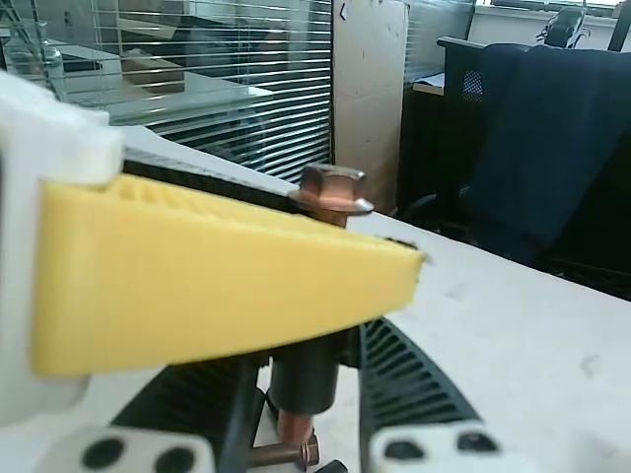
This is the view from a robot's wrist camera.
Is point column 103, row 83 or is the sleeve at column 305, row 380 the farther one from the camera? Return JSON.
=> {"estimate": "point column 103, row 83"}
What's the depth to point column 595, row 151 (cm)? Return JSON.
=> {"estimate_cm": 57.5}
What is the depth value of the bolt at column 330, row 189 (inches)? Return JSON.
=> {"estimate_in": 4.2}
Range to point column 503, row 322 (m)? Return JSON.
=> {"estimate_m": 0.349}
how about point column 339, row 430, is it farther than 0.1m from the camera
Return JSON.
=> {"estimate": true}
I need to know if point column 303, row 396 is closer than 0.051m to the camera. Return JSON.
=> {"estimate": false}
